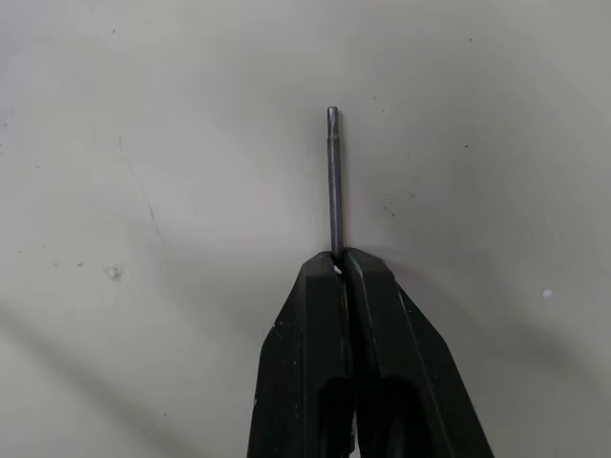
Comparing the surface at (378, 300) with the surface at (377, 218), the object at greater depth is the surface at (377, 218).
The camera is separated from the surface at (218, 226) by 10 cm.
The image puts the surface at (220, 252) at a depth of 11 cm.
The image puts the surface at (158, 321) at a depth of 11 cm.
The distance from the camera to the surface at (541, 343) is 10 cm.
